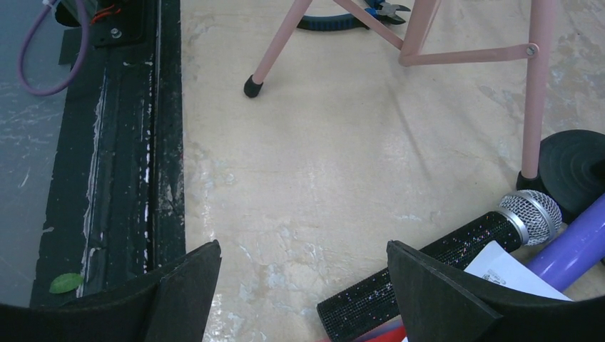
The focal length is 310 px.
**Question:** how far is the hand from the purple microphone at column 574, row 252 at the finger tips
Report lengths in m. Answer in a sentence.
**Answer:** Distance is 0.252 m.

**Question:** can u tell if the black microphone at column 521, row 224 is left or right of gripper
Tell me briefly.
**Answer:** Going by the photo, right.

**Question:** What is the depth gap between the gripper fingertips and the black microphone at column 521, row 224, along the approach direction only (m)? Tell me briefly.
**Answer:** Estimated 0.081 m.

